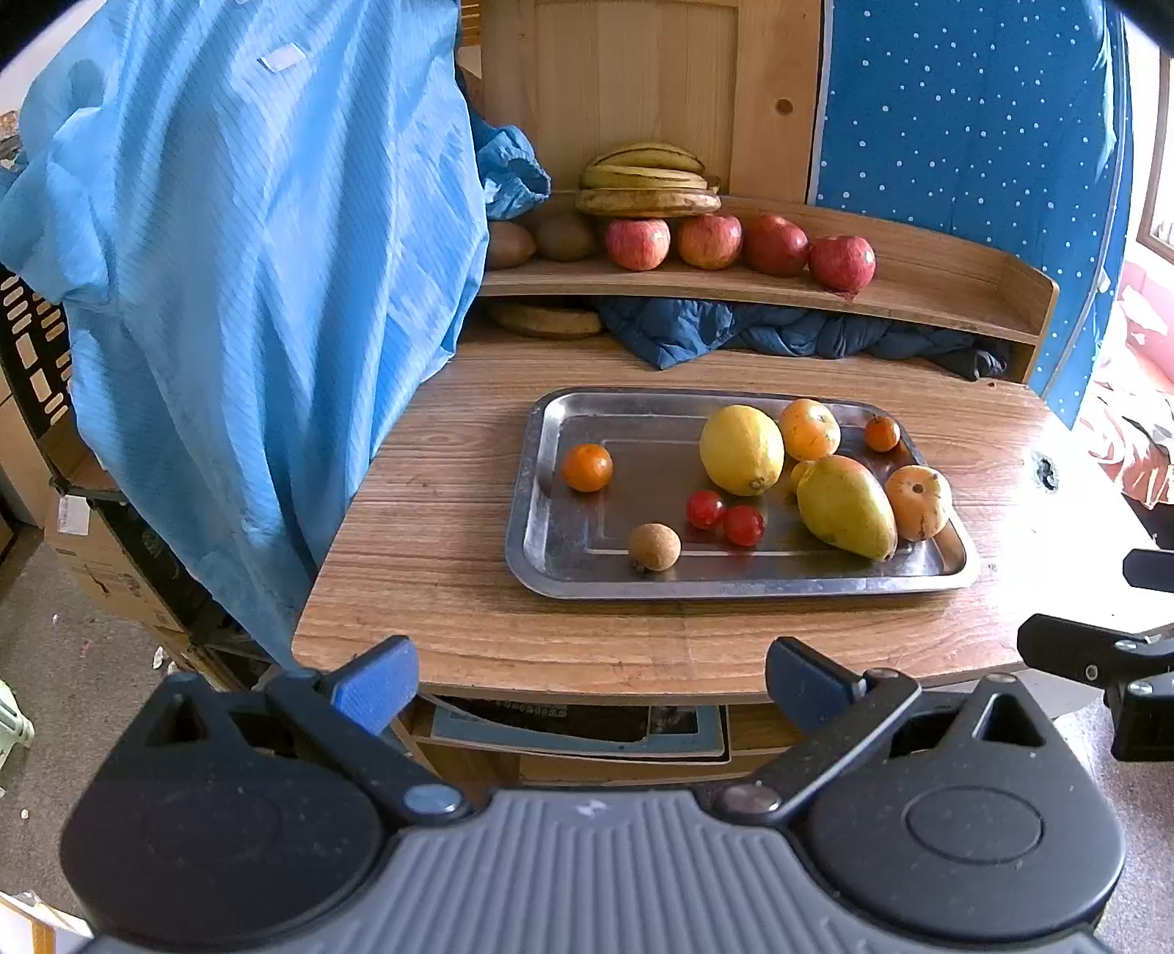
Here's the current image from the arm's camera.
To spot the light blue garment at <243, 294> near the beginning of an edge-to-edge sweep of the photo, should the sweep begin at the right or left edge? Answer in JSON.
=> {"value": "left"}
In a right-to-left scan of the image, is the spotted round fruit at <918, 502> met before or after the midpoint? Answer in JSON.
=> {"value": "before"}
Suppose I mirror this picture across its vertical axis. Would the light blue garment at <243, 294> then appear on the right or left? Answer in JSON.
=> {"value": "right"}
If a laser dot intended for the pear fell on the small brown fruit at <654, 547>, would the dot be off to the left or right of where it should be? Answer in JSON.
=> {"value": "left"}
